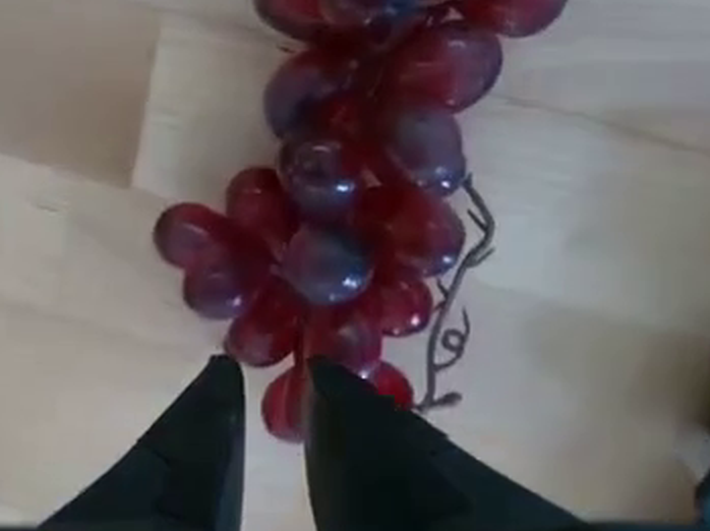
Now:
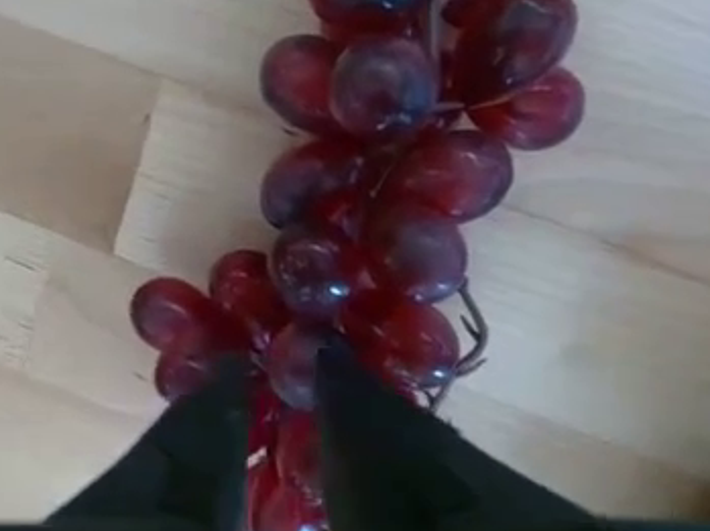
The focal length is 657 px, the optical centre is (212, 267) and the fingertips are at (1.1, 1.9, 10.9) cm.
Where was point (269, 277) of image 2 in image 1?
[280, 186]
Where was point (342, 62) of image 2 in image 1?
out of view
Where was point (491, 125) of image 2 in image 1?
[478, 14]
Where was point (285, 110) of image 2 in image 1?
[278, 22]
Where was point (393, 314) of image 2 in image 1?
[400, 208]
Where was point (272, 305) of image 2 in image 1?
[285, 215]
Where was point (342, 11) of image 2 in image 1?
out of view
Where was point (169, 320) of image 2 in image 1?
[191, 242]
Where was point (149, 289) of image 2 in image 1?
[169, 216]
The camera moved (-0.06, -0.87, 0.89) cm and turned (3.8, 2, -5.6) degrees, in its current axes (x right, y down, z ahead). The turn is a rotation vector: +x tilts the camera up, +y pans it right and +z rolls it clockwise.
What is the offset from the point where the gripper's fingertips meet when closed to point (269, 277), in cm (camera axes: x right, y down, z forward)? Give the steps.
Same point in image 1: (280, 186)
Lens distortion: small
Without the rotation = (280, 186) rotated by (-3.8, -2, 5.6) degrees = (262, 236)
Parallax in y = 236 − 277 = -41 px
Pixels from centre = 236 − 267 = -31 px
Depth = (focal length × move down − pixels from centre × move ahead) ÷ parallax = (657 × (-0.87) − (-31) × 0.89) ÷ (-41) = (-571.59 − (-27.59)) ÷ (-41) = -544 ÷ (-41) = 13.3 cm
Right of the camera = (x − centre x) × depth ÷ focal length = (269 − 212) × 13.3 ÷ 657 = 1.2 cm
Down from the camera = (y − centre y) × depth ÷ focal length = (277 − 267) × 13.3 ÷ 657 = 0.2 cm
From the fingertips = (right, down, depth) − fingertips = (1.2, 0.2, 13.3) − (1.1, 1.9, 10.9) = (0.1, -1.7, 2.4) cm
If I closed now, would that point be between the fingertips? no
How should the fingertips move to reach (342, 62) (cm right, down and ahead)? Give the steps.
Same point in image 1: out of view, so can't triangulate
Estimated depth ≈ 11.4 cm
Right of the camera = (x − centre x) × depth ÷ focal length = (342 − 212) × 11.4 ÷ 657 = 2.3 cm
Down from the camera = (y − centre y) × depth ÷ focal length = (62 − 267) × 11.4 ÷ 657 = -3.6 cm
From the fingertips = (right, down, depth) − fingertips = (2.3, -3.6, 11.4) − (1.1, 1.9, 10.9) = (1.2, -5.5, 0.5) cm
If I closed now, would that point be between the fingertips? no
